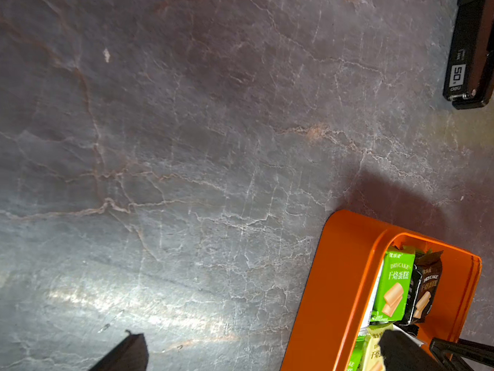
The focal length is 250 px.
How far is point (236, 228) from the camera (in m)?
0.182
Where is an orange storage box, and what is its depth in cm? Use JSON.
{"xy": [357, 240], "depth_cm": 19.7}
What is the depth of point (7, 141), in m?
0.115
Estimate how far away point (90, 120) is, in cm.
12.9
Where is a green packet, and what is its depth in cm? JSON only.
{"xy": [393, 286], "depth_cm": 24.4}
